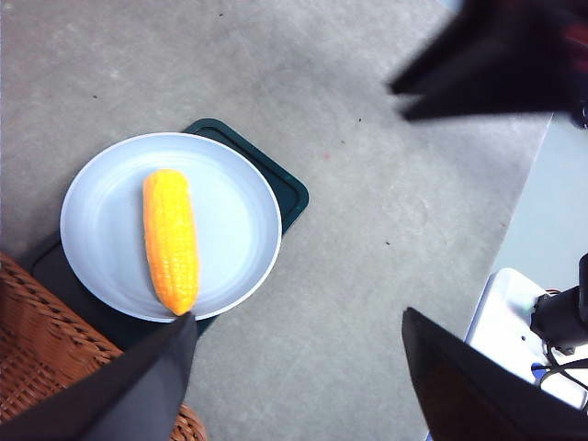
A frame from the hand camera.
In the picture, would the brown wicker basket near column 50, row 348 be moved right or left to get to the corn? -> right
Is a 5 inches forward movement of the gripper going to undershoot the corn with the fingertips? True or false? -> true
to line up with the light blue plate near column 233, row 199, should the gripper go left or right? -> left
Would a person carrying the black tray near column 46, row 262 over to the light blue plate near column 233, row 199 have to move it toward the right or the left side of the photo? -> right
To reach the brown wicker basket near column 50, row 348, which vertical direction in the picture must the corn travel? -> down
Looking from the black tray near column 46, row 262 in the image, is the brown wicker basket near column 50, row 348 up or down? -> down
